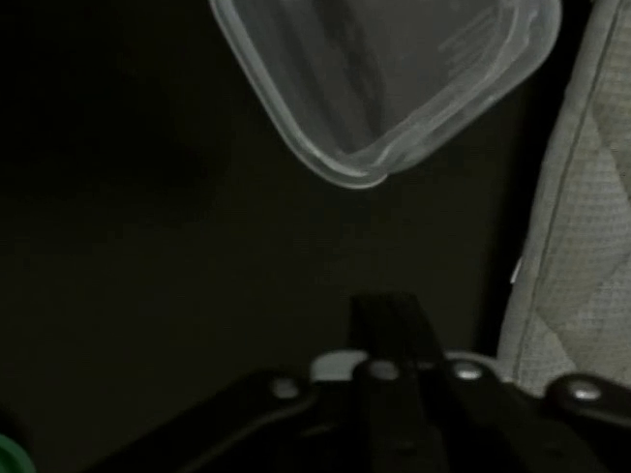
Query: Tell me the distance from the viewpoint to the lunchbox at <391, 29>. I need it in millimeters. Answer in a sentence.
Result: From where the picture was taken, the lunchbox at <391, 29> is about 213 millimeters away.
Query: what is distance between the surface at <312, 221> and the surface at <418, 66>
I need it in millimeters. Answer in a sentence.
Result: distance from the surface at <312, 221> to the surface at <418, 66> is roughly 57 millimeters
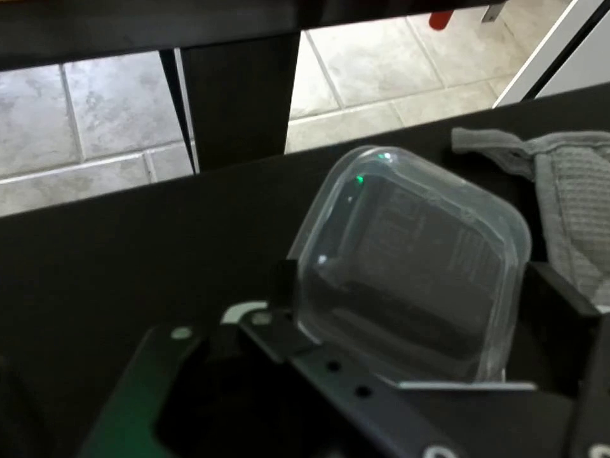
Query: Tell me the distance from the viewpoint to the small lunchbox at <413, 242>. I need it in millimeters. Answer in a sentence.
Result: From where the picture was taken, the small lunchbox at <413, 242> is about 172 millimeters away.
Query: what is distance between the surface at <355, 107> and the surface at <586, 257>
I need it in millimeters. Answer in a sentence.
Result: distance from the surface at <355, 107> to the surface at <586, 257> is roughly 975 millimeters
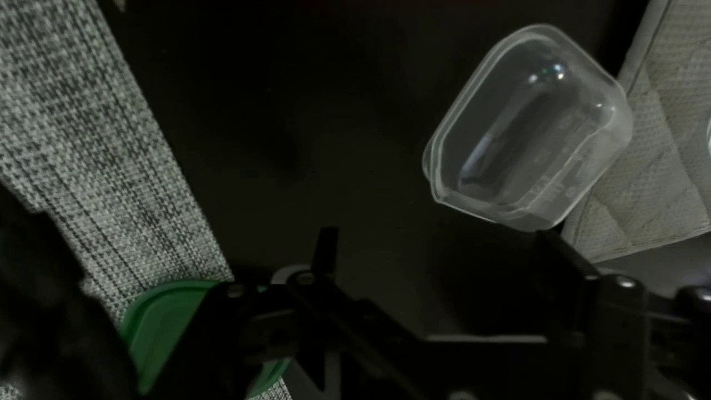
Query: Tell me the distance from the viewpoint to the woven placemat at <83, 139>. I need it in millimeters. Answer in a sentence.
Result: From where the picture was taken, the woven placemat at <83, 139> is about 140 millimeters away.
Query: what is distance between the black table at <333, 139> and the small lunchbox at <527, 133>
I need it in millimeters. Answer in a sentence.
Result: distance from the black table at <333, 139> to the small lunchbox at <527, 133> is roughly 96 millimeters
